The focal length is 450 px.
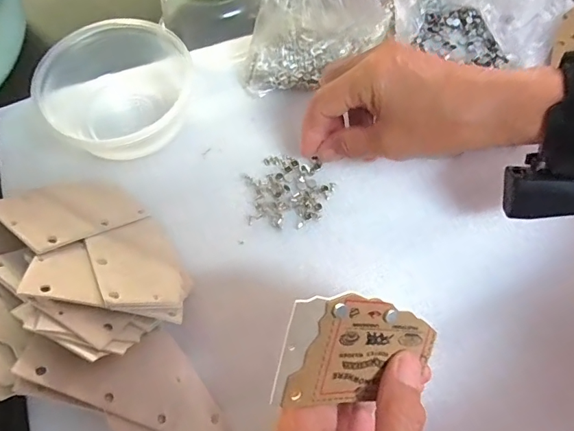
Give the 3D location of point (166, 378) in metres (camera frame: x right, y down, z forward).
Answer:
(-0.069, 0.094, 0.256)

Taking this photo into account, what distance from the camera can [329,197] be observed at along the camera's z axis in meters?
0.325

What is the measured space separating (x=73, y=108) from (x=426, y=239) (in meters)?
0.293

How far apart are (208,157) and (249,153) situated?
3.3cm

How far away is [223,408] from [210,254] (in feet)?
0.325

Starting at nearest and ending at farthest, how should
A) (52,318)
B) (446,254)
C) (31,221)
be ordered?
(52,318) < (31,221) < (446,254)

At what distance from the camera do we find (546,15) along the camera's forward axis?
0.342 m

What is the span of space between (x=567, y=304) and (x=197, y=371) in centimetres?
23.9

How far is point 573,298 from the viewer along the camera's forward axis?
0.288 meters

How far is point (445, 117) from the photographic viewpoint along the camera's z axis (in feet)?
0.829

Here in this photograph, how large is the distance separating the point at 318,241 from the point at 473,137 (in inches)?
4.74

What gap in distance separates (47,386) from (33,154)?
198 mm

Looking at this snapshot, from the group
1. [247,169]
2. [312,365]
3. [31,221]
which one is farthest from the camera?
[247,169]

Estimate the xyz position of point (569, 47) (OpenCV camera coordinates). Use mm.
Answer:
(240, -143, 379)

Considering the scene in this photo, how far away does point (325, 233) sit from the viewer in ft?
1.033

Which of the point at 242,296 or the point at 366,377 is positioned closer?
the point at 366,377

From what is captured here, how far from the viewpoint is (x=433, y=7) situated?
1.285ft

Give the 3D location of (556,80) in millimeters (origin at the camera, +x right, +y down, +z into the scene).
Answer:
(139, -70, 230)

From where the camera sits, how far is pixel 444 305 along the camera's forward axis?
0.972 ft

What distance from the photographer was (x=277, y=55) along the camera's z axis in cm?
36.3

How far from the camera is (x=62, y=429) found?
25.8 cm

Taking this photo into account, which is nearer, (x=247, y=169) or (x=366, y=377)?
(x=366, y=377)
